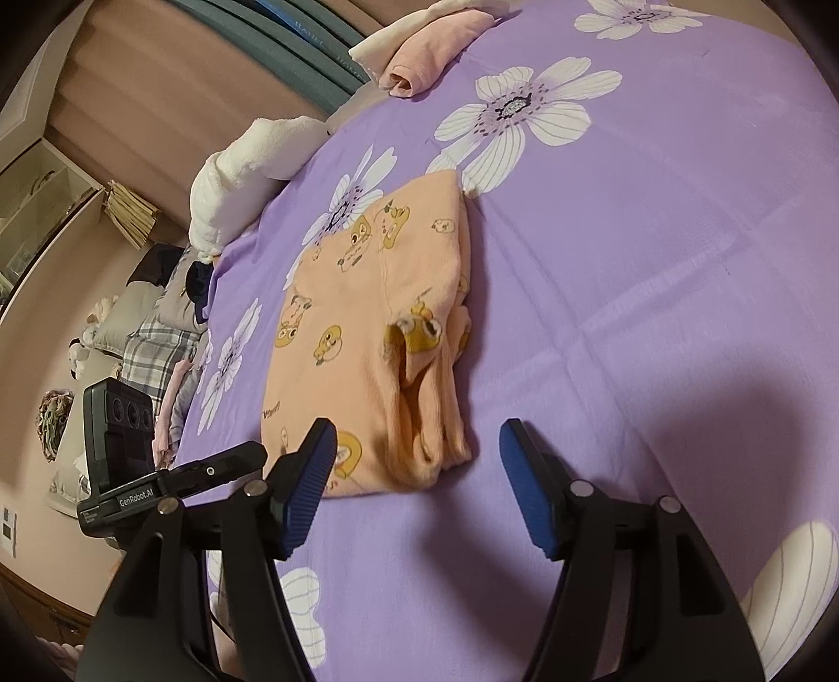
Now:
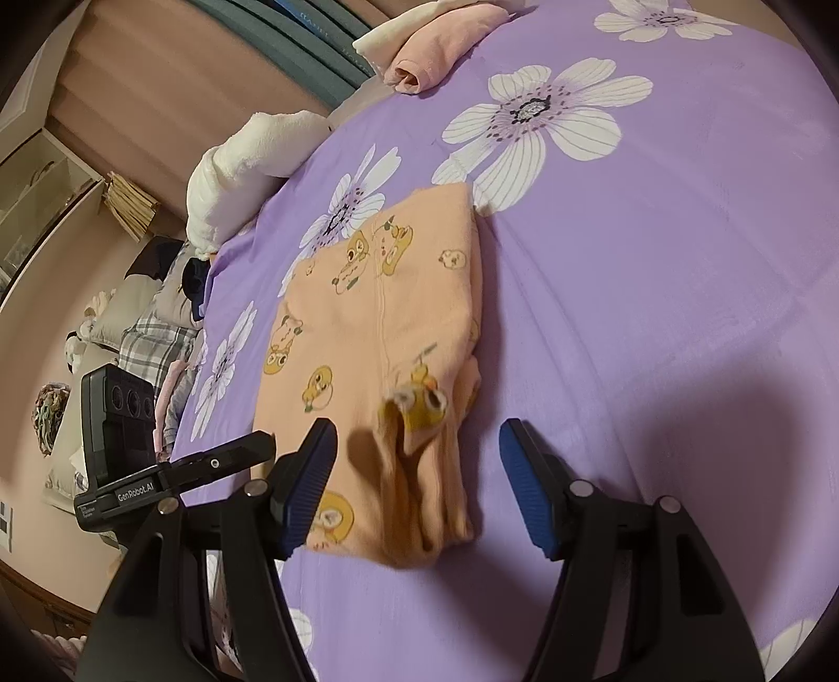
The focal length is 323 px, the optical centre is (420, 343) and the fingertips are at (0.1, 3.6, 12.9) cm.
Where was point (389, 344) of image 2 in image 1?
[391, 298]
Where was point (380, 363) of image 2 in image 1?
[384, 314]
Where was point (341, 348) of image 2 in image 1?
[348, 310]
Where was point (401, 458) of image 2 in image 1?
[403, 388]
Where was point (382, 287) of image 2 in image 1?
[383, 258]
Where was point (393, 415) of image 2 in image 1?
[396, 342]
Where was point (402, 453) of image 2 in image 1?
[405, 380]
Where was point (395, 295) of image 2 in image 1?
[395, 262]
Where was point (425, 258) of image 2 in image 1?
[420, 228]
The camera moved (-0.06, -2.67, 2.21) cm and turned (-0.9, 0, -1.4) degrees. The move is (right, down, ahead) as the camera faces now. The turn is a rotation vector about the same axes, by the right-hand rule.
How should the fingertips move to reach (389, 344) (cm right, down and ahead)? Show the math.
Match in image 1: (391, 298)
Lens distortion: small
Without the rotation = (391, 298) rotated by (0.9, 0, 1.4) degrees = (392, 292)
Disparity in y = 292 - 344 = -52 px
Pixels from centre = 292 - 343 = -51 px
Depth = (focal length × move down - pixels from centre × move ahead) / disparity = (323 × (-2.67) - (-51) × 2.21) / (-52) = (-862.41 - (-112.71)) / (-52) = -749.7 / (-52) = 14.4 cm
Right of the camera = (x - centre x) × depth / focal length = (389 - 420) × 14.4 / 323 = -1.4 cm
Down from the camera = (y - centre y) × depth / focal length = (344 - 343) × 14.4 / 323 = 0.0 cm
From the fingertips = (right, down, depth) - fingertips = (-1.4, 0.0, 14.4) - (0.1, 3.6, 12.9) = (-1.5, -3.6, 1.5) cm
Between the fingers? no
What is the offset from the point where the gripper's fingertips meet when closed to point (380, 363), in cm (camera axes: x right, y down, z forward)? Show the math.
Match in image 1: (384, 314)
Lens distortion: small
Without the rotation = (384, 314) rotated by (0.9, 0, 1.4) degrees = (385, 308)
Disparity in y = 308 - 363 = -55 px
Pixels from centre = 308 - 343 = -35 px
Depth = (focal length × move down - pixels from centre × move ahead) / disparity = (323 × (-2.67) - (-35) × 2.21) / (-55) = (-862.41 - (-77.35)) / (-55) = -785.06 / (-55) = 14.3 cm
Right of the camera = (x - centre x) × depth / focal length = (380 - 420) × 14.3 / 323 = -1.8 cm
Down from the camera = (y - centre y) × depth / focal length = (363 - 343) × 14.3 / 323 = 0.9 cm
From the fingertips = (right, down, depth) - fingertips = (-1.8, 0.9, 14.3) - (0.1, 3.6, 12.9) = (-1.9, -2.7, 1.4) cm
Between the fingers? no
